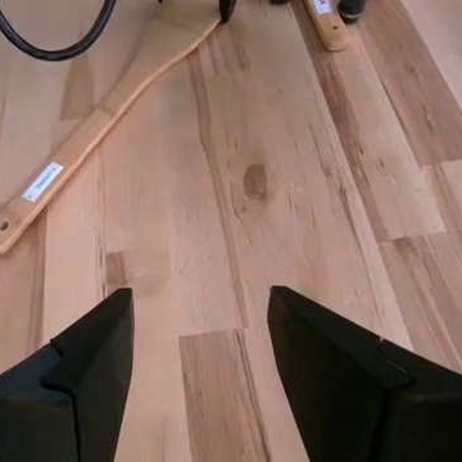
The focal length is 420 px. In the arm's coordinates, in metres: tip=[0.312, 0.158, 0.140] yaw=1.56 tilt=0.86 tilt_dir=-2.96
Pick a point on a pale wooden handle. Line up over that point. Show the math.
Pale wooden handle: pixel (330, 26)
Going straight down, the gripper lands at: (245, 381)
Offset right in the image ≈ 0.092 m
Offset up in the image ≈ 0.276 m
Image right, in the arm's axes = (cos(yaw), sin(yaw)) = (cos(1.56), sin(1.56)) = (0.011, 1.000)
Image up, in the arm's axes = (-sin(yaw), cos(yaw)) = (-1.000, 0.011)
Move = offset right * image right + offset up * image up = 0.092 * (0.011, 1.000) + 0.276 * (-1.000, 0.011) = (-0.275, 0.095) m
New position = tip + move = (0.312, 0.158) + (-0.275, 0.095) = (0.037, 0.253) m
Length of the move = sqrt((-0.275)^2 + 0.095^2) = 0.291 m
Lined up before moving (within 0.02 m)? 0.291 >= 0.02, so no
